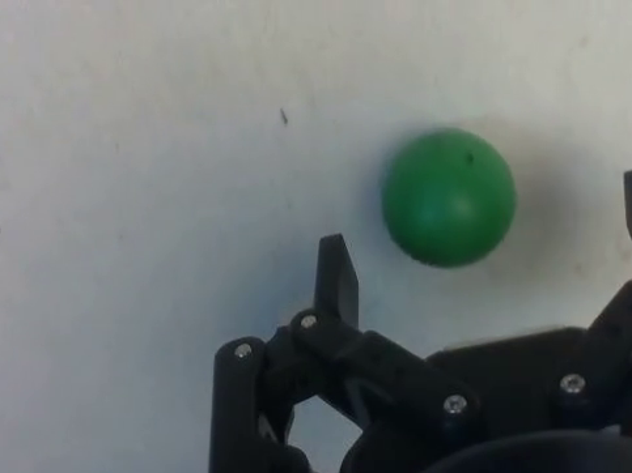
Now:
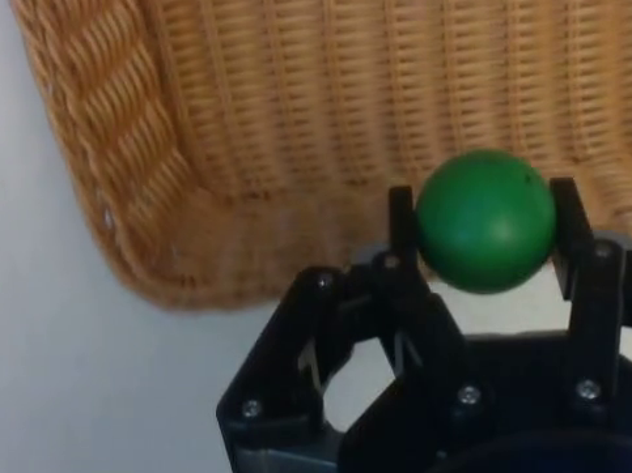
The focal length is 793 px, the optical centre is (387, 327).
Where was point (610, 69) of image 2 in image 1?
out of view
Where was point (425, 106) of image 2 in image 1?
out of view
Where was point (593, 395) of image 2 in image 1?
moved
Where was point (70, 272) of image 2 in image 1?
out of view
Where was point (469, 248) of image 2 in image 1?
moved
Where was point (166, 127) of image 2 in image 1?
out of view
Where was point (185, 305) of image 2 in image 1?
out of view
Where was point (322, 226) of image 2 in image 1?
out of view
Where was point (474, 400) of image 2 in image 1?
moved
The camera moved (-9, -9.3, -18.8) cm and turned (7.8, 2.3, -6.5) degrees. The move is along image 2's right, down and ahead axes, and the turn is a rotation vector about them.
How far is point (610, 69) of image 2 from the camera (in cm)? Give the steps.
Same point in image 1: out of view, so can't triangulate
Depth: about 35.3 cm
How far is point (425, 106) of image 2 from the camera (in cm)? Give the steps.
Same point in image 1: out of view, so can't triangulate
Depth: about 36.0 cm
